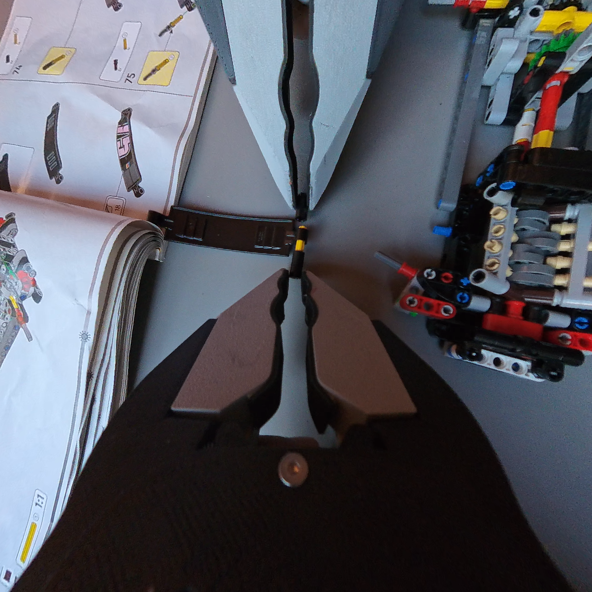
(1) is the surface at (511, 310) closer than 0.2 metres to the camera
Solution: yes
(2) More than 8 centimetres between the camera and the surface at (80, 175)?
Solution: yes
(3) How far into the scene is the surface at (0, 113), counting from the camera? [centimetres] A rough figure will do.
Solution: 20
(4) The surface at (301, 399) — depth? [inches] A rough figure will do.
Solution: 6
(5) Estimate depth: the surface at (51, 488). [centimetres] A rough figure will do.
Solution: 15
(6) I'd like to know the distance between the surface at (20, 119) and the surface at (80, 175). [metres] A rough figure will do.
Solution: 0.08
